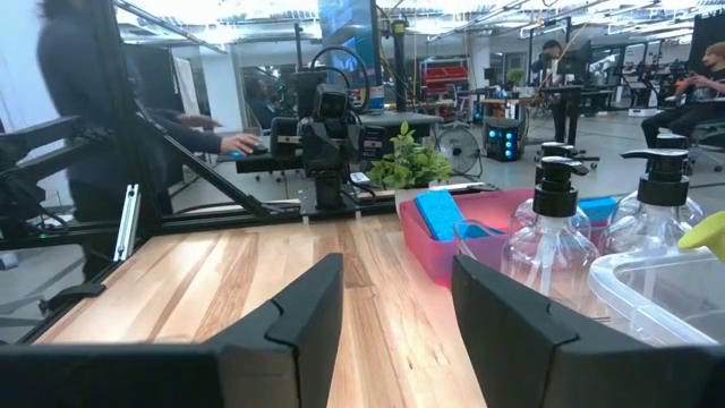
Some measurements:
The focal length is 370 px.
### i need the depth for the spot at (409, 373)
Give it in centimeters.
Roughly 32.0 cm

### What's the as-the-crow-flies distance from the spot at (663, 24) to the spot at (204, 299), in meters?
Roughly 5.625 m

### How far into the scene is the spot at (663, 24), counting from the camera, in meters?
Roughly 4.161 m

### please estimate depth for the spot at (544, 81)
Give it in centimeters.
Roughly 428.4 cm

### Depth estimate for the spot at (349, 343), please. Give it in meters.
Roughly 0.359 m

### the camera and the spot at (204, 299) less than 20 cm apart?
No

